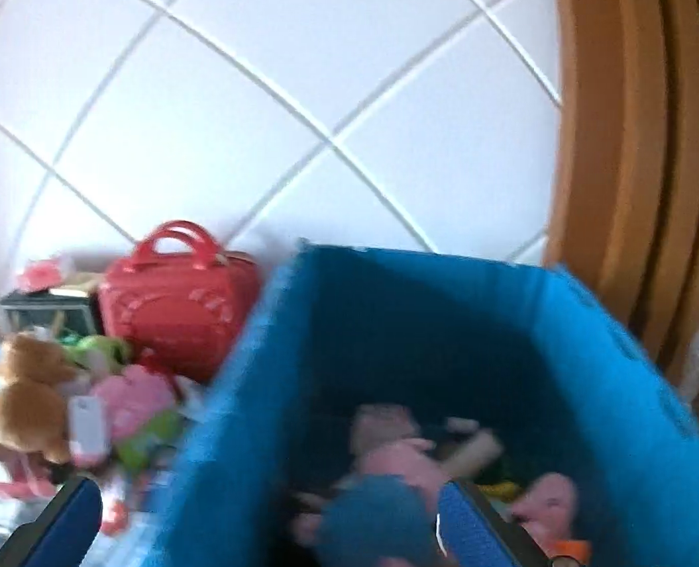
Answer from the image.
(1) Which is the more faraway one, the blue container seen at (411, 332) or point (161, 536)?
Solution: blue container seen at (411, 332)
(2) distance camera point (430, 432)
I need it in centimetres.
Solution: 63.5
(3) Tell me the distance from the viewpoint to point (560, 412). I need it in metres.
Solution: 0.471
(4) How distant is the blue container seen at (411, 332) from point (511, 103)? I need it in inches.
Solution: 19.6
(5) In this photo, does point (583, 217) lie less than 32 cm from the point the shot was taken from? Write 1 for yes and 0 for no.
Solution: 0
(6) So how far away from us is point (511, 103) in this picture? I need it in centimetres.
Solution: 70.2
